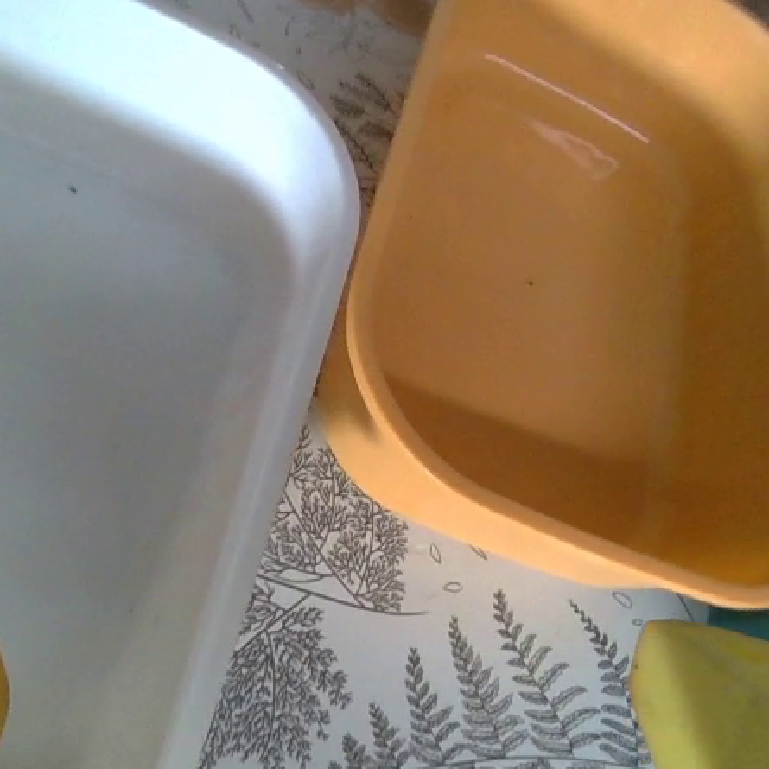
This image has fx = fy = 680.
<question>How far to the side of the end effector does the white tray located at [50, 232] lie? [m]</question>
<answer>left by 0.086m</answer>
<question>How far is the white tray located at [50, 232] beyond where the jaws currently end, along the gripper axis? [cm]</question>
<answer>~15.5cm</answer>
